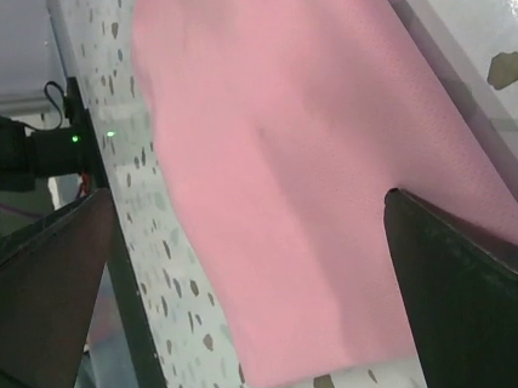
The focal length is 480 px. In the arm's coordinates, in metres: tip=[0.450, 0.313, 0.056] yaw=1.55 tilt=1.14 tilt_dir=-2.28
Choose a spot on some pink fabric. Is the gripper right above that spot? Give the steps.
Pink fabric: at (296, 101)
Where the gripper would land: (329, 181)
Offset right in the image ≈ -0.019 m
Offset up in the image ≈ 0.026 m
Image right, in the arm's axes = (cos(yaw), sin(yaw)) = (cos(1.55), sin(1.55)) = (0.021, 1.000)
Image up, in the arm's axes = (-sin(yaw), cos(yaw)) = (-1.000, 0.021)
Move = offset right * image right + offset up * image up = -0.019 * (0.021, 1.000) + 0.026 * (-1.000, 0.021) = (-0.026, -0.018) m
New position = tip + move = (0.450, 0.313) + (-0.026, -0.018) = (0.424, 0.295) m
Length of the move = sqrt((-0.026)^2 + (-0.018)^2) = 0.032 m
Lined up (within 0.02 m)? 0.032 >= 0.02, so no
